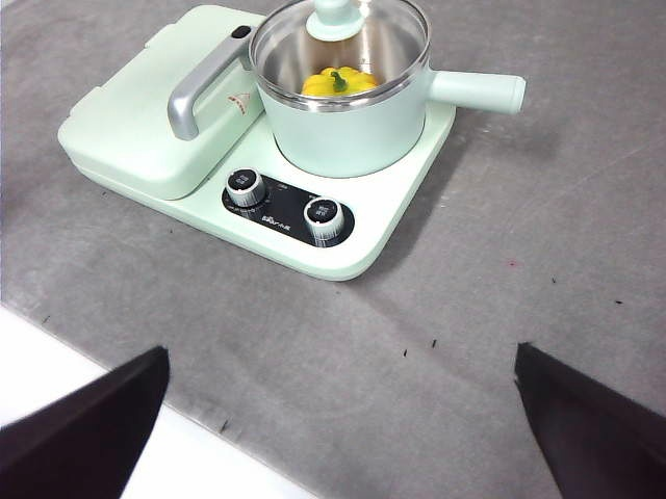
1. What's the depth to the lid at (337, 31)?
Somewhere near 38.5 centimeters.
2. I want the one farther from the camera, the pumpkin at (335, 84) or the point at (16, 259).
The point at (16, 259) is the farther one.
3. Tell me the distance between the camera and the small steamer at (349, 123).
Close to 38.6 centimeters.
